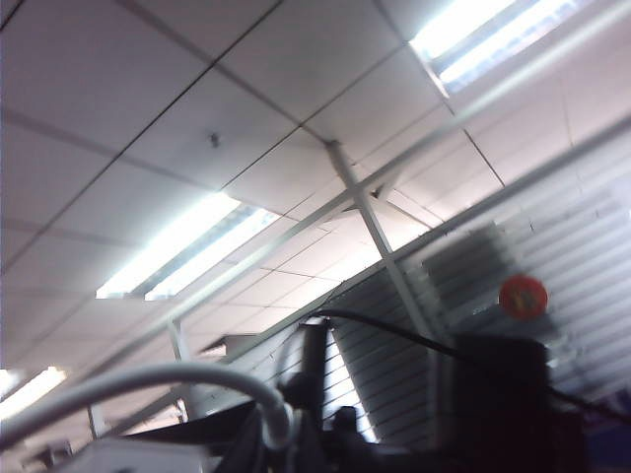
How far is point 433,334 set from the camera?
5.992 feet

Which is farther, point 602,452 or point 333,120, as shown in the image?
point 333,120

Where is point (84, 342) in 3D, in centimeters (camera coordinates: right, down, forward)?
(-166.0, 72.5, 311.7)

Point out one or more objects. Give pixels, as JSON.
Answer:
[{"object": "cable", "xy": [148, 379]}]

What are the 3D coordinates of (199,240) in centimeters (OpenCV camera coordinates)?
(-71.2, 1.8, 256.5)

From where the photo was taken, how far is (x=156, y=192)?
81.57 inches

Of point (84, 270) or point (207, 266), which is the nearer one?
point (84, 270)

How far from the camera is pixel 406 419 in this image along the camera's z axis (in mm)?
1844

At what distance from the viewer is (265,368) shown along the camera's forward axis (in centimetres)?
221.5

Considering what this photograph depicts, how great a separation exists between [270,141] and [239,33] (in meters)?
0.59

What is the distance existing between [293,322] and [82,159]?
115.2cm

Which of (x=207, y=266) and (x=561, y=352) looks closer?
(x=561, y=352)

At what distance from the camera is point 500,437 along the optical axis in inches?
8.59

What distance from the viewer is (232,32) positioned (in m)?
1.49

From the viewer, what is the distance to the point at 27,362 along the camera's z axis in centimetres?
303.3

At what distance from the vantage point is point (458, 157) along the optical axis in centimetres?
268.6

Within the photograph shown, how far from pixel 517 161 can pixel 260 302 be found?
6.865 feet

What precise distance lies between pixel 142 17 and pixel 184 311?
1702 millimetres
